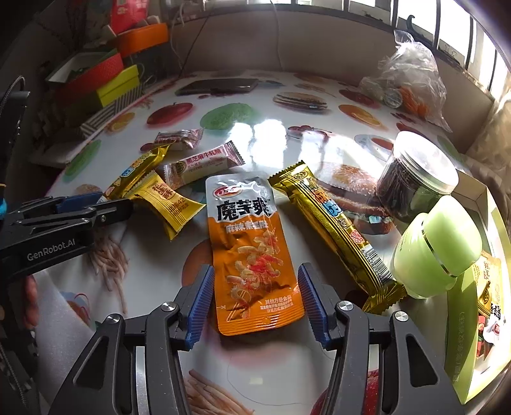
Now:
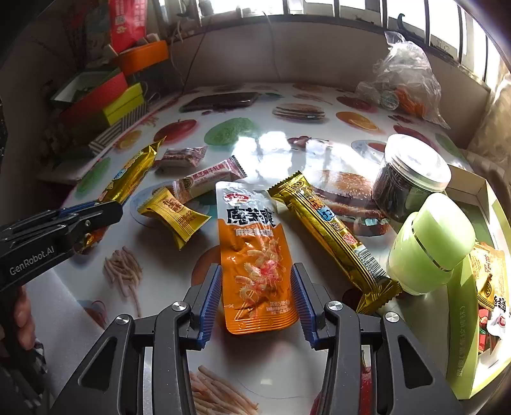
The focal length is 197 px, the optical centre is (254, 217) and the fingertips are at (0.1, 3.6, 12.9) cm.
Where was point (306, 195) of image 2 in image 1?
[311, 187]
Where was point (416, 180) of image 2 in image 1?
[426, 180]
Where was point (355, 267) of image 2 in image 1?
[362, 267]
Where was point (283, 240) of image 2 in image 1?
[280, 232]
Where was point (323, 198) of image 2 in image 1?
[327, 191]
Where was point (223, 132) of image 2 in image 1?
[220, 117]
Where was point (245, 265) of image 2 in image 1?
[236, 264]
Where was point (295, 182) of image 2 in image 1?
[298, 171]
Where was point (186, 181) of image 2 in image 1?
[179, 165]
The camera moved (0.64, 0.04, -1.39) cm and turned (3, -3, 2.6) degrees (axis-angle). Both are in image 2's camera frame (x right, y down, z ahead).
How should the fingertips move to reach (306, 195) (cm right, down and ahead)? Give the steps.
In image 1: (311, 187)
Lens distortion: small
Corrected for the turn = (311, 187) rotated by (-3, 3, -2.6) degrees = (321, 194)
Shift in x = 321 - 306 = 15 px
Pixels from centre = 321 - 254 = 67 px
Depth = (focal length * move right - pixels from centre * move ahead) / shift = (197 * 0.64 - 67 * (-1.39)) / 15 = (126.08 - (-93.13)) / 15 = 219.21 / 15 = 14.6 cm
Right of the camera: about 4.0 cm
Down from the camera: about -1.7 cm
Offset = (right, down, depth) - fingertips = (4.0, -1.7, 14.6) - (0.1, 3.6, 12.9) = (3.9, -5.3, 1.7) cm
If I closed now, would that point be between the fingertips? no
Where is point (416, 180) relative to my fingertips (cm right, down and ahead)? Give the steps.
In image 1: (426, 180)
Lens distortion: too large to triangulate
Estimated depth: about 11.1 cm
Right of the camera: about 12.5 cm
Down from the camera: about -2.8 cm
Offset = (right, down, depth) - fingertips = (12.5, -2.8, 11.1) - (0.1, 3.6, 12.9) = (12.4, -6.4, -1.8) cm
If I closed now, would that point be between the fingertips? no
